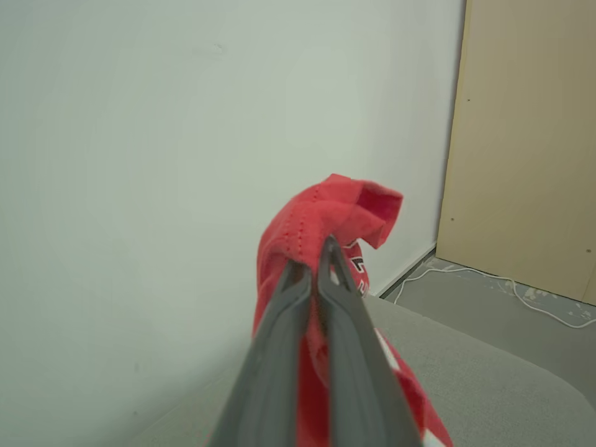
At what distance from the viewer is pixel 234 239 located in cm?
58.7

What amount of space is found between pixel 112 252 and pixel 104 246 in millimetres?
14

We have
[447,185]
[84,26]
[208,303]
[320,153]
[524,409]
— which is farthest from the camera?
[447,185]

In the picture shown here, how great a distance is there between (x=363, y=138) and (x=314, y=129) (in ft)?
0.63

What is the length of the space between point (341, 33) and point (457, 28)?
0.69 metres

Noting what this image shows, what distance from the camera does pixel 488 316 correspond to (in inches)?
45.23

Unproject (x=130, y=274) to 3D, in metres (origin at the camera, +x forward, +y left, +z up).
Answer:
(0.473, 0.258, -0.078)

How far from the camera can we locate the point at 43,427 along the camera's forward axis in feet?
1.42

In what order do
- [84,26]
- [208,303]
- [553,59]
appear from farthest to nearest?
[553,59]
[208,303]
[84,26]

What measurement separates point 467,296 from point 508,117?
0.72 meters

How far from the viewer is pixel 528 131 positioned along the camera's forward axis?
100.5 centimetres

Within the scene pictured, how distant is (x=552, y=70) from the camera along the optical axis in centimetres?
90.0

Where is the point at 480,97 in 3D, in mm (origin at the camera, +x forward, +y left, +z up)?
(1084, -686, 476)

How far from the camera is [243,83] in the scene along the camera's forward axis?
52.8 cm

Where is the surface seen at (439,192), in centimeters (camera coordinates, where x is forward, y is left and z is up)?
(125.1, -59.7, 13.1)

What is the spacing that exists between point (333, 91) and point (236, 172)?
31.2cm

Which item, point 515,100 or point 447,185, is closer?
point 515,100

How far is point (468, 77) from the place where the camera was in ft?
3.59

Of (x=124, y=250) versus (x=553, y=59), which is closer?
(x=124, y=250)

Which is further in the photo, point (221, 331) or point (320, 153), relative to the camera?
point (320, 153)

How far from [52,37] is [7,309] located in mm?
339

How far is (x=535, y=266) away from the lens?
117.2 cm

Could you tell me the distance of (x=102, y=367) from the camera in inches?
18.69
